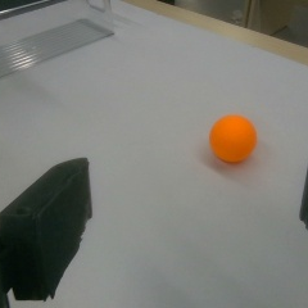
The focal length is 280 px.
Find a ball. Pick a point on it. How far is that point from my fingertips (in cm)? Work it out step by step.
Where the fingertips would meet: at (192, 170), depth ~ 11.2 cm
Ball: at (233, 139), depth ~ 22.9 cm
Forward = object depth - fingertip depth = 22.9 - 11.2 = 11.7 cm
Right of the fingertips ~ 4.3 cm
Down from the fingertips ~ -1.9 cm
Total distance = sqrt(forward**2 + right**2 + down**2) = sqrt(11.7**2 + 4.3**2 + (-1.9)**2) = 12.6 cm
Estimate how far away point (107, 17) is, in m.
0.424
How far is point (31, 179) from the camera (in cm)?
24.4
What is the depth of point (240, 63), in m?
0.378
